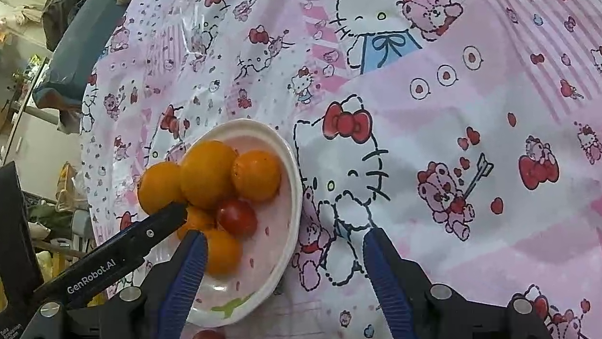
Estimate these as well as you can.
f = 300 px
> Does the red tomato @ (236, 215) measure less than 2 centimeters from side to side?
no
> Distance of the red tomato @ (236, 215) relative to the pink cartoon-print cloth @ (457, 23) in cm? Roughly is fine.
roughly 23 centimeters
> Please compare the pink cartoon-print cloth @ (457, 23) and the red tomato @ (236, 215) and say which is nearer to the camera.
the pink cartoon-print cloth
